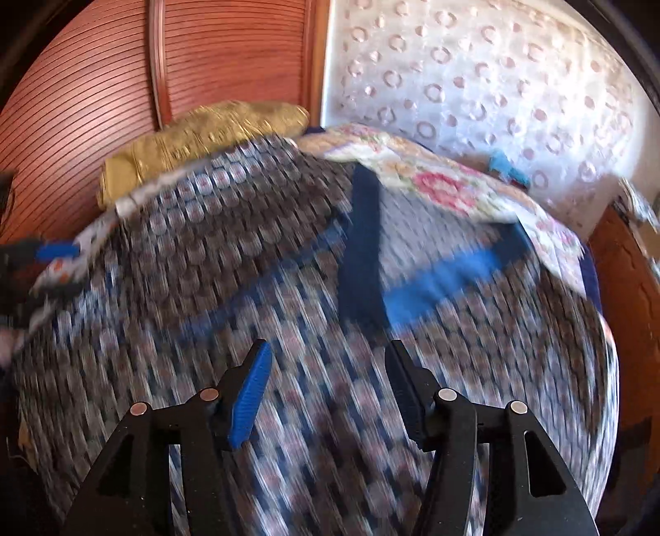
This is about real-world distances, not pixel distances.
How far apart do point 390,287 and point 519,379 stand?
0.407ft

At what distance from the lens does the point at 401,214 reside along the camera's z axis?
245 mm

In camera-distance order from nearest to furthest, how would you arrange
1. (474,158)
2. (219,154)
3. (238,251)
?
1. (238,251)
2. (219,154)
3. (474,158)

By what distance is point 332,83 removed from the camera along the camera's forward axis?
5.442ft

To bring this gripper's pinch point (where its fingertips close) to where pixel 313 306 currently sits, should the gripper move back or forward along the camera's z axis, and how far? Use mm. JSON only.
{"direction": "forward", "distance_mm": 39}

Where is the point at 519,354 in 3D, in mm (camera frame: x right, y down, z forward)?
(146, 57, 151)

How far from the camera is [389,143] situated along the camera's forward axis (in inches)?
41.81

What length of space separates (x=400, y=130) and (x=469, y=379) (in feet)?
6.587

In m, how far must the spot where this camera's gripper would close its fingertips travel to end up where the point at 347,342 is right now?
0.026

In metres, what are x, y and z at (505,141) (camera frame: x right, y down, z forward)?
(1.214, -0.967, 1.258)

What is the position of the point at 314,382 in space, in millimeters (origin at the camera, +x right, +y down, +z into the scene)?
(-8, 57, 136)

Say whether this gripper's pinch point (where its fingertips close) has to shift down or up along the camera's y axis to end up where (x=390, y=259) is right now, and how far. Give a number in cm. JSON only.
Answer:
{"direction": "up", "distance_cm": 5.4}

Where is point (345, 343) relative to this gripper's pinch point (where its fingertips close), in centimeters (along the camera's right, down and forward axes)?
(0.9, 0.1, 2.4)

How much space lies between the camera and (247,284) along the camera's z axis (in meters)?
0.173

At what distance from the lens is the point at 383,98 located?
155.1cm

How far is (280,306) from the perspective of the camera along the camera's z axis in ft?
0.542

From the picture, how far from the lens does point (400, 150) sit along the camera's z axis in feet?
3.416

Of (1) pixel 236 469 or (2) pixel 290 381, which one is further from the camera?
(2) pixel 290 381

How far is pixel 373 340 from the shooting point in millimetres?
155

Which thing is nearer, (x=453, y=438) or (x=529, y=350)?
(x=453, y=438)

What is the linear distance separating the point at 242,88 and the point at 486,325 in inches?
39.18

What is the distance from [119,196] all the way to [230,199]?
137 mm

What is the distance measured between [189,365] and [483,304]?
0.711 ft

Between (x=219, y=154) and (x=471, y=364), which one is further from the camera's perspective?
(x=219, y=154)

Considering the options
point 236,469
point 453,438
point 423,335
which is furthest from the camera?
point 423,335

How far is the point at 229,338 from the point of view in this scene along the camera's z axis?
14.7 centimetres

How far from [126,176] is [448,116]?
191.0 cm
